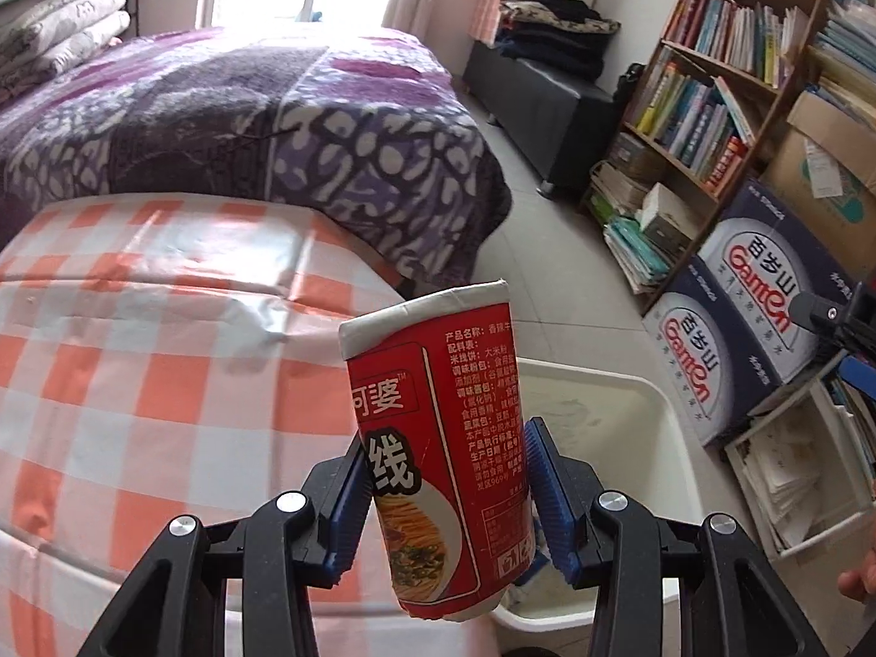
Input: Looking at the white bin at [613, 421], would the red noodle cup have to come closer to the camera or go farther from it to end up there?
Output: farther
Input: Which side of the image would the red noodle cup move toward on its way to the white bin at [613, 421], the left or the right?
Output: right
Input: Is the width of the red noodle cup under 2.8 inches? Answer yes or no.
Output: yes
